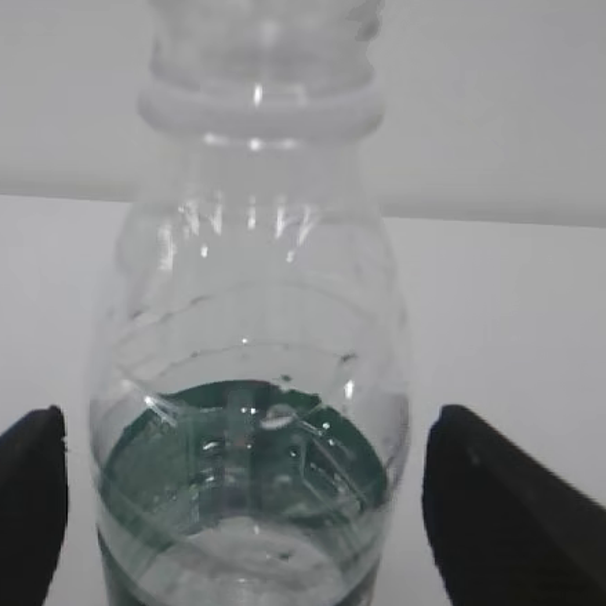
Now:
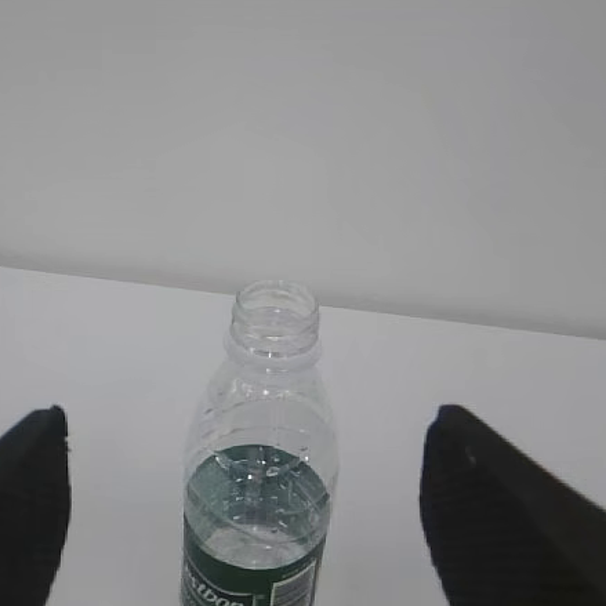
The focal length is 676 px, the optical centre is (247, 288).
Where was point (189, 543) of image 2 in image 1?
[114, 587]
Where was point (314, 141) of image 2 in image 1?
out of view
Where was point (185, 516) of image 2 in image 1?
[100, 534]
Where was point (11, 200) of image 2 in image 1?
out of view
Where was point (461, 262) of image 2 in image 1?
[497, 143]
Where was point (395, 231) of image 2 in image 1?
[409, 104]
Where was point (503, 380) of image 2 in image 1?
[575, 286]
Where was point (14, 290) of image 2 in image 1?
out of view
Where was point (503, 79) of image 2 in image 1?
out of view
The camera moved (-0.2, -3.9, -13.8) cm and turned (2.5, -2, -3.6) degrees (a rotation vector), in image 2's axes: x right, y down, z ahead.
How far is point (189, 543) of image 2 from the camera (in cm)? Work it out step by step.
Same point in image 1: (114, 587)
Lens distortion: small
Corrected for the turn = (114, 587) rotated by (-2.5, 2, 3.6) degrees = (116, 612)
Disparity in x = 116 - 189 = -73 px
Pixels from centre = 116 - 247 = -131 px
Depth = (focal length · move right - pixels from centre · move ahead) / disparity = (676 · (-0.2) - (-131) · (-13.8)) / (-73) = (-135.2 - 1807.8) / (-73) = -1943 / (-73) = 26.6 cm
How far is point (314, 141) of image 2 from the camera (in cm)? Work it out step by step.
Same point in image 1: out of view, so can't triangulate
Estimated depth ≈ 51.5 cm
